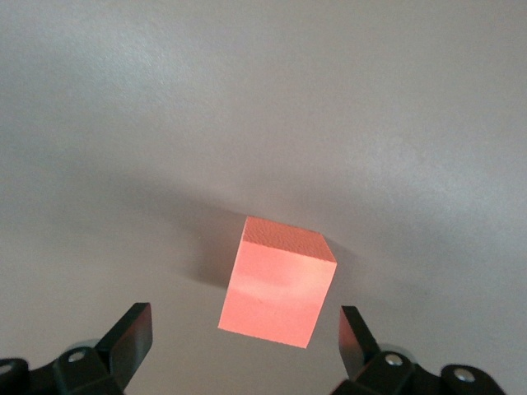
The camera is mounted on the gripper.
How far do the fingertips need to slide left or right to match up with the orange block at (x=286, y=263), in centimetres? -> Something like 2.2 centimetres to the right.
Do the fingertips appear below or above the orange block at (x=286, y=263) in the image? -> The fingertips appear below the orange block at (x=286, y=263) in the image.
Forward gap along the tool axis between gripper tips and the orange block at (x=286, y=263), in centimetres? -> Roughly 3.1 centimetres.
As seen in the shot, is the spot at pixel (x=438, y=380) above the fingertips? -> No.
